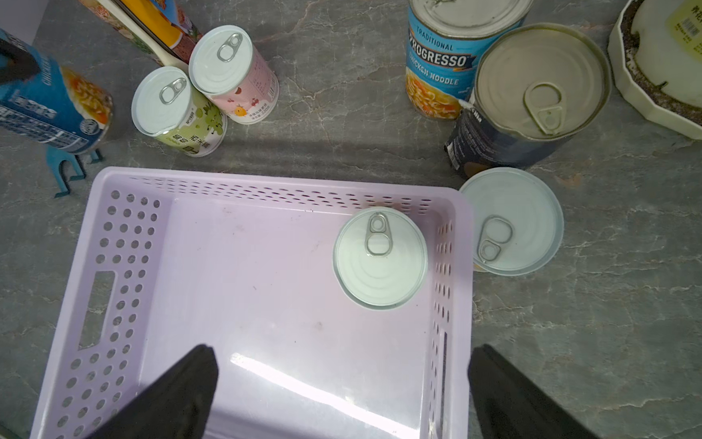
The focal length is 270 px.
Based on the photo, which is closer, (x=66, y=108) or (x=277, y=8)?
(x=66, y=108)

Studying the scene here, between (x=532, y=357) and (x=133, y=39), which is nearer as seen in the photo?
(x=532, y=357)

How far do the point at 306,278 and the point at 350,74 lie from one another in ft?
0.721

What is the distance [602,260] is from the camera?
0.806ft

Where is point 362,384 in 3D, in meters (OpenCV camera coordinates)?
(0.010, 0.145, 0.260)

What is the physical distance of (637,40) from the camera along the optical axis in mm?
252

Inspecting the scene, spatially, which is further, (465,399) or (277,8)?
(277,8)

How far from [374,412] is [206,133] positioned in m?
0.321

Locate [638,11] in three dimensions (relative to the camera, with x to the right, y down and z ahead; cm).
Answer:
(26.7, -18.1, 25.7)

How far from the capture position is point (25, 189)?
36.5 centimetres

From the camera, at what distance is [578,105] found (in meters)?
0.166

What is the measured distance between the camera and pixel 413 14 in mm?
189

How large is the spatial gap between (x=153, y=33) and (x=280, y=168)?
0.187m

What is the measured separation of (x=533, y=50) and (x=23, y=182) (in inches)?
24.66

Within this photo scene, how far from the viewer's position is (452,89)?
9.05 inches

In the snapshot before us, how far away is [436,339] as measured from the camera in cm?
22.3

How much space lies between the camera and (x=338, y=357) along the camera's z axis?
0.874ft

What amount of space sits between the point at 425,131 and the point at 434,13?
0.370ft

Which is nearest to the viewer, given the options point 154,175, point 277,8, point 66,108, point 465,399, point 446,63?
point 465,399

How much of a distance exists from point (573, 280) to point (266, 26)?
0.426 metres

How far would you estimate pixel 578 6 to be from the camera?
28.0 centimetres

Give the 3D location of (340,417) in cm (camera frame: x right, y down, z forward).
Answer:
(-1.1, 17.3, 26.0)

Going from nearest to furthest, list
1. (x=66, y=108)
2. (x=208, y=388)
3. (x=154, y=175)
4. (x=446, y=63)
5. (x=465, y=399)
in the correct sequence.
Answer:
(x=208, y=388), (x=465, y=399), (x=446, y=63), (x=154, y=175), (x=66, y=108)
